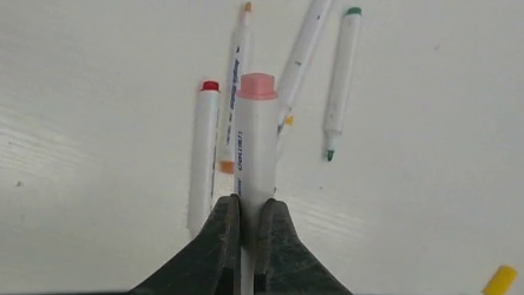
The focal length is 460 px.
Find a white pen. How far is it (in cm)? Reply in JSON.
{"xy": [349, 24], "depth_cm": 32.8}
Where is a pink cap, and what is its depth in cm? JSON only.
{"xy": [259, 85], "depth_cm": 12.6}
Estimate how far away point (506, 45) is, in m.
0.39
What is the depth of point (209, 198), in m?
0.28
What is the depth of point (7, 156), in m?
0.25
